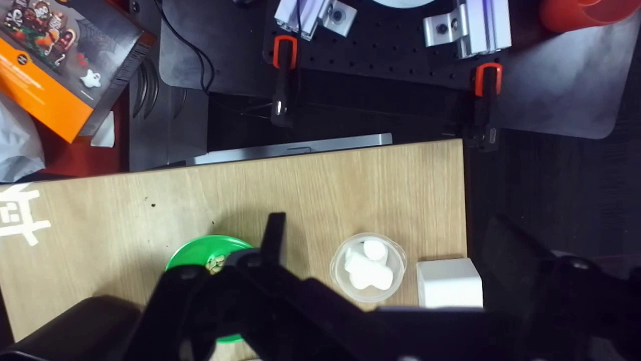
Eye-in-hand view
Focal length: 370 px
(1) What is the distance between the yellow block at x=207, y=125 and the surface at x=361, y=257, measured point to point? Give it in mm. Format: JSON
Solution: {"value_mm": null}
